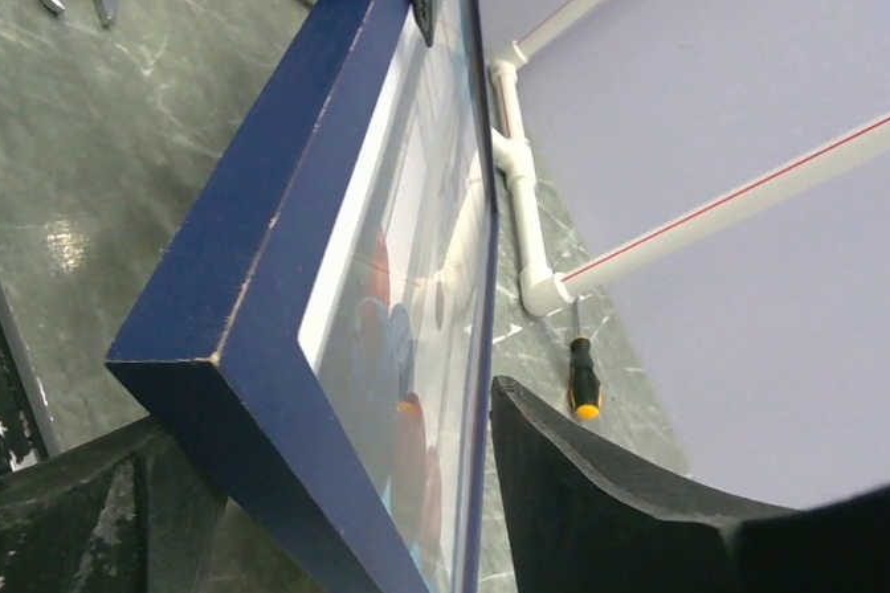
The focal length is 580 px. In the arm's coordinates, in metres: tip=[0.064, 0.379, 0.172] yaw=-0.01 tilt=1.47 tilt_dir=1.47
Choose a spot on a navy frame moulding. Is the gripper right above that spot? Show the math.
Navy frame moulding: pixel (205, 356)
Going straight down, the gripper lands at: (364, 385)
Gap right in the image ≈ -0.058 m
Gap up in the image ≈ -0.026 m (measured parallel to the ground, though from here the point appears above the landing spot)
Image right, in the arm's axes = (cos(yaw), sin(yaw)) = (cos(-0.01), sin(-0.01)) = (1.000, -0.010)
Image up, in the arm's axes = (-sin(yaw), cos(yaw)) = (0.010, 1.000)
Move = gap right × image right + gap up × image up = -0.058 × (1.000, -0.010) + (-0.026) × (0.010, 1.000) = (-0.058, -0.025) m
Goal = tip + move = (0.064, 0.379) + (-0.058, -0.025) = (0.006, 0.354) m
Distance to move = √((-0.058)² + (-0.025)²) = 0.063 m
Lined up (within 0.02 m)? 0.063 ≥ 0.02, so no
